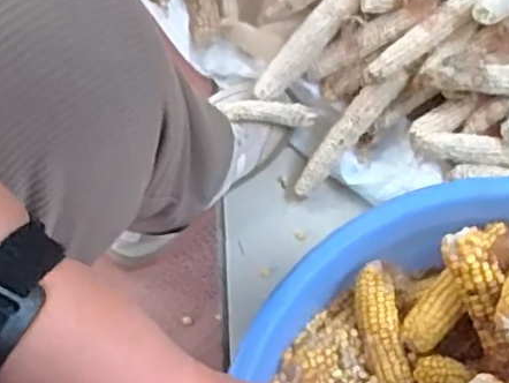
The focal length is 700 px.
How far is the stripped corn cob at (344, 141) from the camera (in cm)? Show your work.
Edge pixels: (404, 70), (295, 195)
Real size ≈ 17.8 cm
Size in pixels = √((404 − 295)² + (195 − 70)²) = 166 px
Distance from the camera = focal length × real size / size in pixels = 700 × 17.8 / 166 = 75.1 cm
